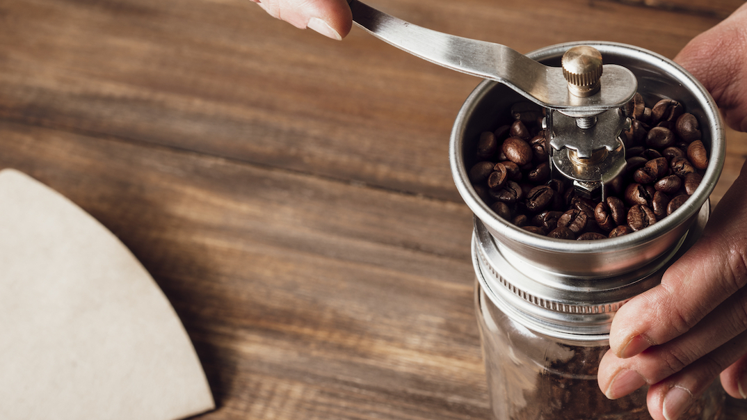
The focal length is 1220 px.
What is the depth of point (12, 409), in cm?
46.3
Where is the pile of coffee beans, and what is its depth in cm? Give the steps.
Location: (625, 194)
Opposite edges: (475, 185), (707, 162)
Apparent size = √((707 − 475)² + (185 − 162)²) = 233 px
True size ≈ 6.4 cm
Depth = focal length × true size / apparent size = 1220 × 6.4 / 233 = 33.5 cm
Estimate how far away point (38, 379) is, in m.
0.472
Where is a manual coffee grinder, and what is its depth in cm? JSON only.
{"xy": [552, 273], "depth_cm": 34.2}
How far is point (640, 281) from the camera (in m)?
0.343
